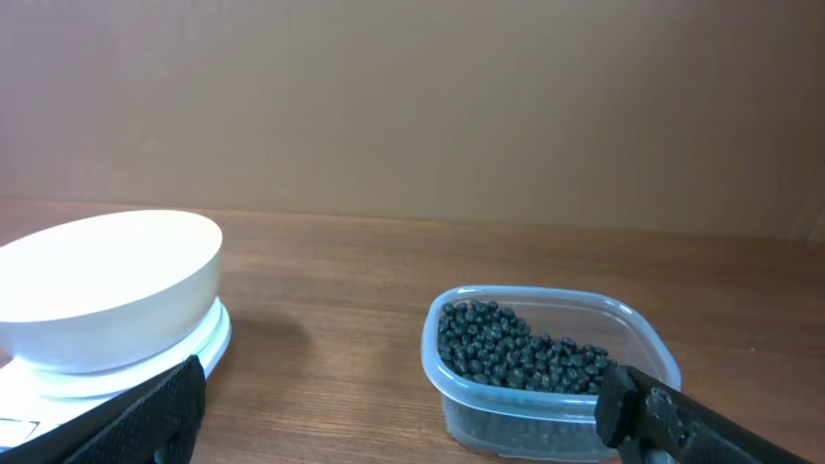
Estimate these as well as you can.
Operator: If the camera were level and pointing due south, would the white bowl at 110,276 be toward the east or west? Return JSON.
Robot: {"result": "east"}
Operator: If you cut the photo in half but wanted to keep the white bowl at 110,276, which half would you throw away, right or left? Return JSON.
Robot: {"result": "right"}
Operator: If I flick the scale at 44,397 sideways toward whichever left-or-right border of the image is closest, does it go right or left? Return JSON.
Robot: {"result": "left"}
